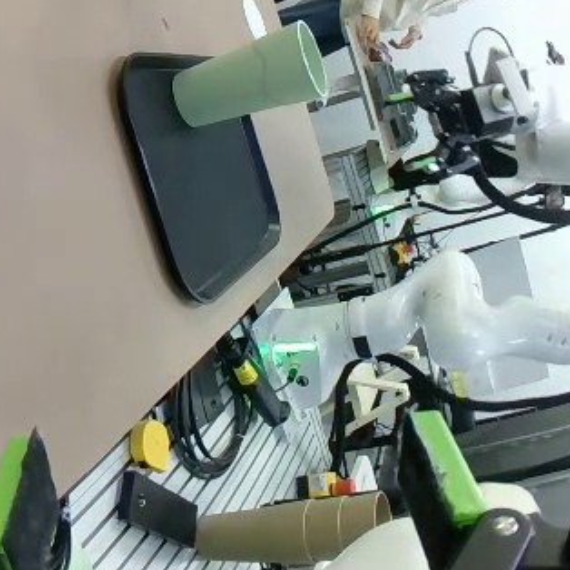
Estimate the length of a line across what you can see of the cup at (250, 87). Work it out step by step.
Actual size ≈ 6.7 cm
Edges: (237, 50), (259, 109)
Size in the image = √((259 - 237)² + (109 - 50)²) = 63 px
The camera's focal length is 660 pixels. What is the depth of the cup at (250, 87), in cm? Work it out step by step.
Distance from the camera = focal length × actual size / size in the image = 660 × 6.7 / 63 = 70.2 cm
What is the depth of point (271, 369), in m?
1.04
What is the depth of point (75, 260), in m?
0.50
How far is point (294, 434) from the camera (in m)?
1.11
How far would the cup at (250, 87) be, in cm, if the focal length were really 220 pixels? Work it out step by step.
Distance from the camera = focal length × actual size / size in the image = 220 × 6.7 / 63 = 23.4 cm
